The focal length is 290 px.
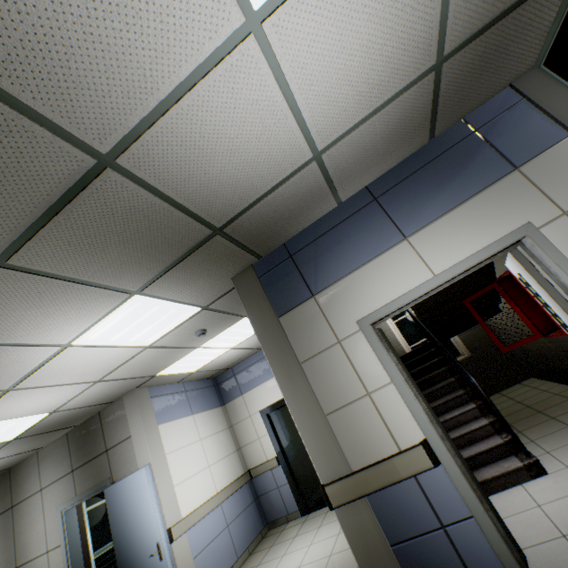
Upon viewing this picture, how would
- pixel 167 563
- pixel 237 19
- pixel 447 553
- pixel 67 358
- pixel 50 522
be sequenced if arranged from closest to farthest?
pixel 237 19, pixel 447 553, pixel 67 358, pixel 167 563, pixel 50 522

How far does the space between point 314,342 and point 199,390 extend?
465 centimetres

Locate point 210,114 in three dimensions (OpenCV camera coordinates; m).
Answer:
(-0.40, -0.93, 1.58)

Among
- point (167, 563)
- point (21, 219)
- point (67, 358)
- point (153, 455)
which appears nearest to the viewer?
point (21, 219)

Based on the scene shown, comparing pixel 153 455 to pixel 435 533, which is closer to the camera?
pixel 435 533

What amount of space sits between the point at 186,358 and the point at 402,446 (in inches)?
146

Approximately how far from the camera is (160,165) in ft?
5.58

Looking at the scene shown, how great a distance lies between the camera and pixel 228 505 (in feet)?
17.5

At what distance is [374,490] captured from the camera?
2.23 meters

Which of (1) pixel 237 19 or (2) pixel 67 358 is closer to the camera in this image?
(1) pixel 237 19

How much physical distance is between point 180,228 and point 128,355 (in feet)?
7.81

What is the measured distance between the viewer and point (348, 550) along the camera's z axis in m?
3.66

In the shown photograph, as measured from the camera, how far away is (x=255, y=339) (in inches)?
227

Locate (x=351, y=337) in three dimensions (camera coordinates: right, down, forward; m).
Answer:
(0.61, 0.48, 2.60)

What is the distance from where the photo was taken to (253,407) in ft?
21.4

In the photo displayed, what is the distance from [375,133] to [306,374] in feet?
7.07

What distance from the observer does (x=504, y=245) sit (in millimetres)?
2249

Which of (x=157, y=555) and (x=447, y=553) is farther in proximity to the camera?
(x=157, y=555)

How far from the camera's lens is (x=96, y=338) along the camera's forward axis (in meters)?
3.03

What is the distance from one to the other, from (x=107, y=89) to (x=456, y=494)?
128 inches

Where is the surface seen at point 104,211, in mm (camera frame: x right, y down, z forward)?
(-1122, -450, 1796)

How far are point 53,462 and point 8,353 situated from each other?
4405 mm

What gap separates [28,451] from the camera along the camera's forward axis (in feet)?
17.7
